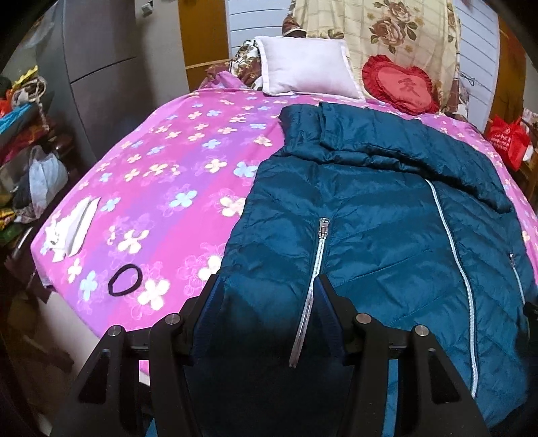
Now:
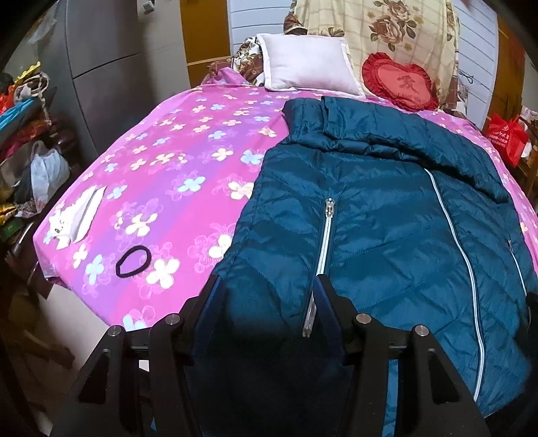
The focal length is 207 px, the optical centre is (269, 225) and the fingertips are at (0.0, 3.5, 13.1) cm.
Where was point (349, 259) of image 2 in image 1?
[341, 286]
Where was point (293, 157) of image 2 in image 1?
[287, 171]
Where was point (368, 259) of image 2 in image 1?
[361, 287]
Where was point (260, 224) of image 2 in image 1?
[250, 247]
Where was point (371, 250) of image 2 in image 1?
[365, 276]
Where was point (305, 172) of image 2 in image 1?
[299, 188]
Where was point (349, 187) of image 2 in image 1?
[345, 204]
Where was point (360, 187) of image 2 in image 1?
[357, 204]
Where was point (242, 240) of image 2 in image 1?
[231, 264]
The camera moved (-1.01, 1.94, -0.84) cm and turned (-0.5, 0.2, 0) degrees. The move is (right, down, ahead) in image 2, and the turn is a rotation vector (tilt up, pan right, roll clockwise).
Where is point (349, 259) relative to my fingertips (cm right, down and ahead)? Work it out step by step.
Match in image 1: (341, 286)
Lens distortion: too large to triangulate
Depth by eye ~ 16.6 cm
Right of the camera ~ 6.9 cm
Down from the camera ~ 2.9 cm
From the fingertips = (right, down, depth) - fingertips = (6.9, 2.9, 16.6) - (0.0, 3.5, 13.1) = (6.9, -0.6, 3.5) cm
Between the fingers? no
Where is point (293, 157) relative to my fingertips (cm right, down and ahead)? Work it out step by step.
Match in image 1: (287, 171)
Lens distortion: too large to triangulate
Depth by eye ~ 26.7 cm
Right of the camera ~ 3.2 cm
Down from the camera ~ -9.1 cm
From the fingertips = (right, down, depth) - fingertips = (3.2, -9.1, 26.7) - (0.0, 3.5, 13.1) = (3.2, -12.6, 13.6) cm
Between the fingers? no
